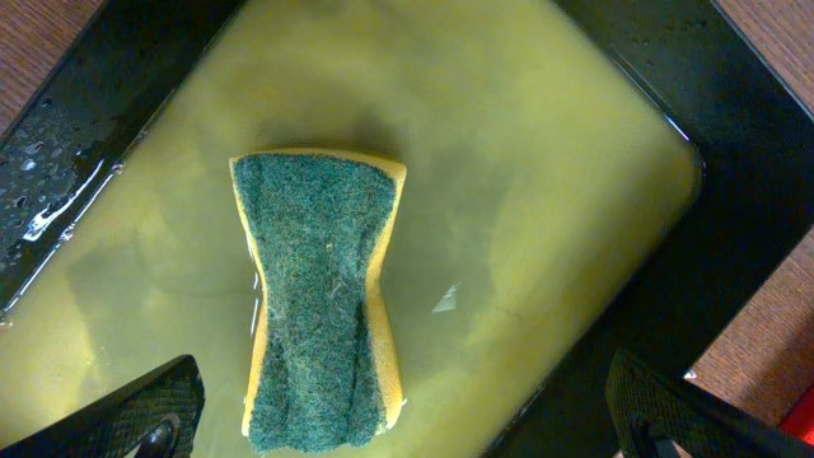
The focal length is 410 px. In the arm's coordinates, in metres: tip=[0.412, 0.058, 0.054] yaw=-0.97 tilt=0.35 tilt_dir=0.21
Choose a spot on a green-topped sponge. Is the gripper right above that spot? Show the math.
Green-topped sponge: pixel (318, 196)
Spot straight below the gripper: (387, 315)
Error right in the image ≈ -0.021 m
Error up in the image ≈ 0.040 m
Image right, in the arm's axes = (cos(yaw), sin(yaw)) = (cos(-0.97), sin(-0.97)) = (0.565, -0.825)
Image up, in the arm's axes = (-sin(yaw), cos(yaw)) = (0.825, 0.565)
Move = error right × image right + error up × image up = -0.021 × (0.565, -0.825) + 0.040 × (0.825, 0.565) = (0.021, 0.040) m
New position = tip + move = (0.412, 0.058) + (0.021, 0.040) = (0.433, 0.098) m
Length of the move = √(0.021² + 0.040²) = 0.045 m
Lined up (within 0.02 m)? 0.045 ≥ 0.02, so no
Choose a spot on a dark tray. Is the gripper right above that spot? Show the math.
Dark tray: pixel (674, 42)
Spot straight below the gripper: (387, 315)
Error right in the image ≈ 0.090 m
Error up in the image ≈ 0.089 m
Image right, in the arm's axes = (cos(yaw), sin(yaw)) = (cos(-0.97), sin(-0.97)) = (0.565, -0.825)
Image up, in the arm's axes = (-sin(yaw), cos(yaw)) = (0.825, 0.565)
Move = error right × image right + error up × image up = 0.090 × (0.565, -0.825) + 0.089 × (0.825, 0.565) = (0.124, -0.024) m
New position = tip + move = (0.412, 0.058) + (0.124, -0.024) = (0.536, 0.034) m
Length of the move = √(0.124² + (-0.024)²) = 0.126 m
Lined up (within 0.02 m)? 0.126 ≥ 0.02, so no
